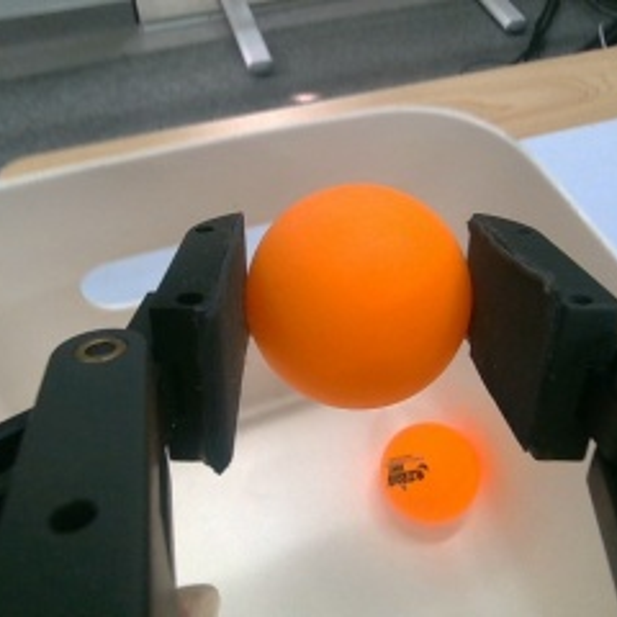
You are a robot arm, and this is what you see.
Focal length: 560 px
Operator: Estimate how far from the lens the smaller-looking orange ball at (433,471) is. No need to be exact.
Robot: 224 millimeters
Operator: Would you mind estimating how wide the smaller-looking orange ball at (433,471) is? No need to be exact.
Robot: 40 millimeters
